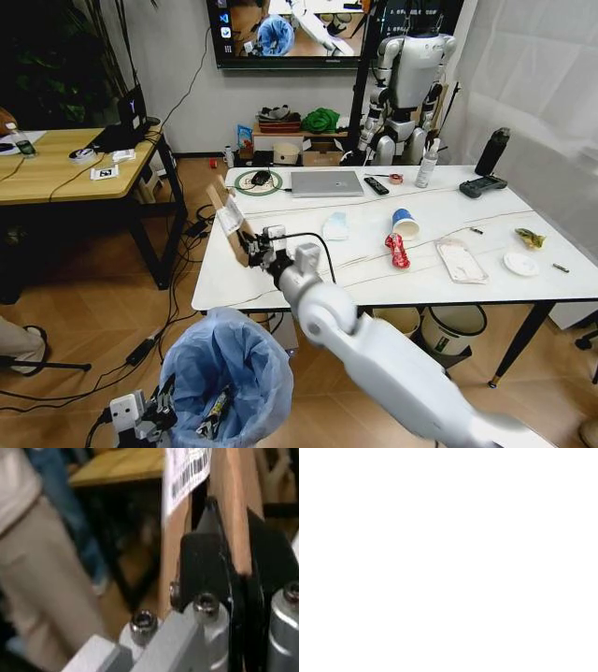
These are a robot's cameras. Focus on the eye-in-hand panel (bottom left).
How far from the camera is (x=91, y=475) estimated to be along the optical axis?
1.641 m

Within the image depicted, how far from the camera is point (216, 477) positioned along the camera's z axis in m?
0.129

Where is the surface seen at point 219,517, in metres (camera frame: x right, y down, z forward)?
(0.028, -0.013, 0.121)

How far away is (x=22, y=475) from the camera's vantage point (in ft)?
3.699

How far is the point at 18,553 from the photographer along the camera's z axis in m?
1.142

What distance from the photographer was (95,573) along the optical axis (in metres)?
2.365

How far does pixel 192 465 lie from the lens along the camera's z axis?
0.495 ft

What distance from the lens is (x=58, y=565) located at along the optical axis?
1216mm

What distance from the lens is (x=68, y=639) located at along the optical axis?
4.325 ft

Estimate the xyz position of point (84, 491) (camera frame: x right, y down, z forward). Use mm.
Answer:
(-340, -281, 1713)

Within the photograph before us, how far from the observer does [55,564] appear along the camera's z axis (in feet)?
3.961

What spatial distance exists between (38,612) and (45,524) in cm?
27.0

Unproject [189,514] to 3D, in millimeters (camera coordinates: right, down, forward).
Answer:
(20, -17, 153)
